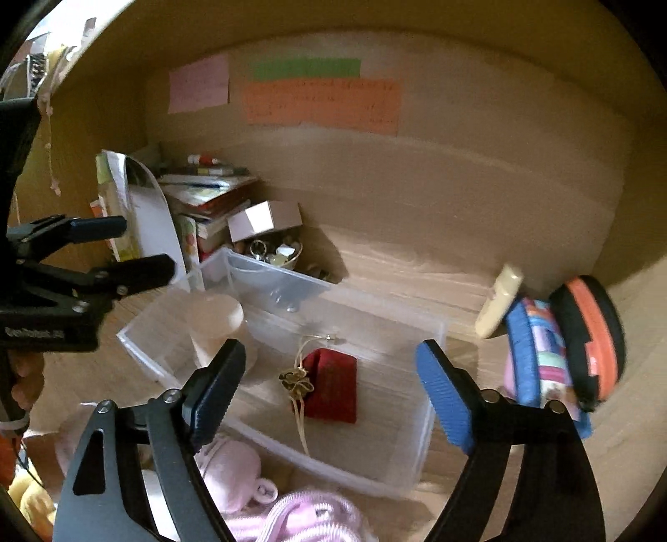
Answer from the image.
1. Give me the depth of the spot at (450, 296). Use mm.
335 millimeters
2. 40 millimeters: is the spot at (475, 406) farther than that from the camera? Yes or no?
yes
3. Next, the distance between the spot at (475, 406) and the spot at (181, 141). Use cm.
50.2 centimeters
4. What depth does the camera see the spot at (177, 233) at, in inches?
12.1 inches
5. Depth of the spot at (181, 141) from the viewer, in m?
0.351 meters
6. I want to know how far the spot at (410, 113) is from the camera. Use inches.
9.1 inches
